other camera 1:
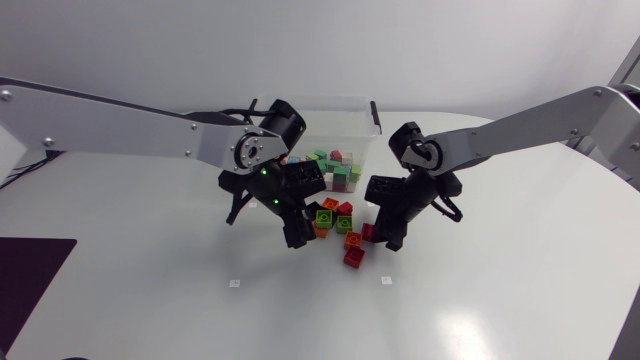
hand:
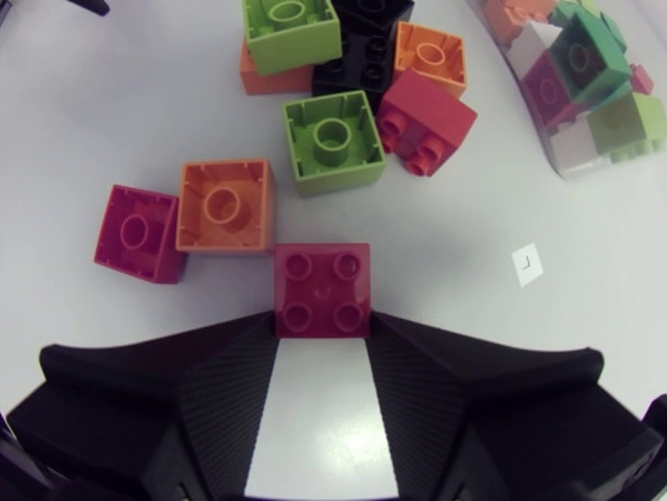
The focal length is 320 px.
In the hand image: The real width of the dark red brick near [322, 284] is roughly 1.2 inches.
